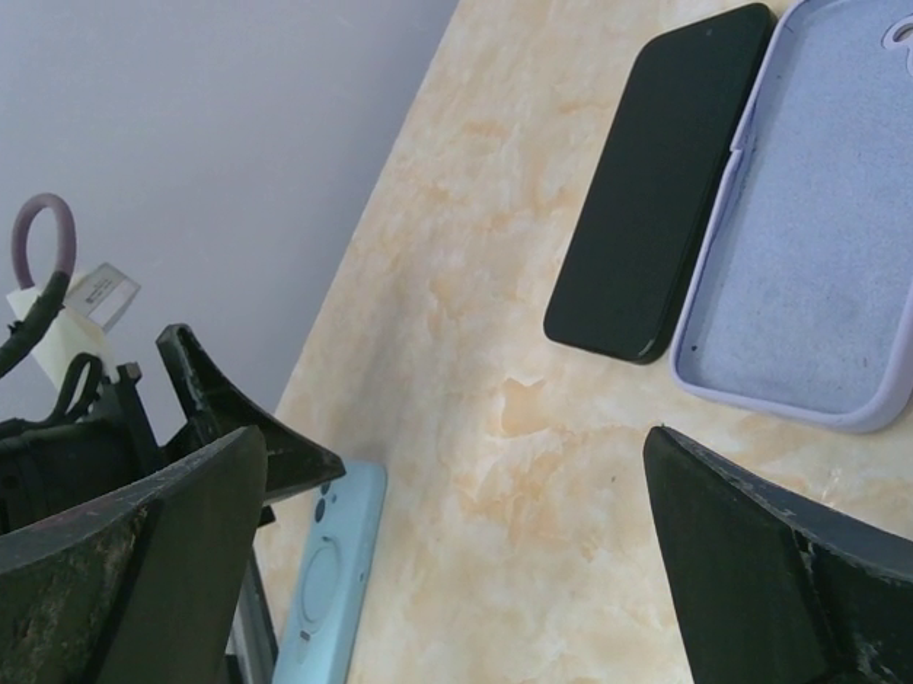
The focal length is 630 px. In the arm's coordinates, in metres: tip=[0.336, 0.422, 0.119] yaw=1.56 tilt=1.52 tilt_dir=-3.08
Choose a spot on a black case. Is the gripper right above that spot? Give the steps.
Black case: pixel (625, 275)
Spot straight below the gripper: (704, 530)
Error right in the image ≈ -0.004 m
Error up in the image ≈ 0.104 m
Image right, in the arm's axes = (cos(yaw), sin(yaw)) = (cos(1.56), sin(1.56)) = (0.011, 1.000)
Image up, in the arm's axes = (-sin(yaw), cos(yaw)) = (-1.000, 0.011)
Move = error right × image right + error up × image up = -0.004 × (0.011, 1.000) + 0.104 × (-1.000, 0.011) = (-0.104, -0.003) m
Goal = tip + move = (0.336, 0.422) + (-0.104, -0.003) = (0.232, 0.419) m
Distance to move = √((-0.104)² + (-0.003)²) = 0.104 m
Lined up (within 0.02 m)? 0.104 ≥ 0.02, so no
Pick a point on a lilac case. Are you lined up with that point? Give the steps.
Lilac case: pixel (861, 137)
Spot straight below the gripper: (704, 530)
Error right in the image ≈ 0.089 m
Error up in the image ≈ 0.098 m
Image right, in the arm's axes = (cos(yaw), sin(yaw)) = (cos(1.56), sin(1.56)) = (0.011, 1.000)
Image up, in the arm's axes = (-sin(yaw), cos(yaw)) = (-1.000, 0.011)
Move = error right × image right + error up × image up = 0.089 × (0.011, 1.000) + 0.098 × (-1.000, 0.011) = (-0.097, 0.090) m
Goal = tip + move = (0.336, 0.422) + (-0.097, 0.090) = (0.239, 0.512) m
Distance to move = √((-0.097)² + 0.090²) = 0.132 m
Lined up (within 0.02 m)? 0.132 ≥ 0.02, so no
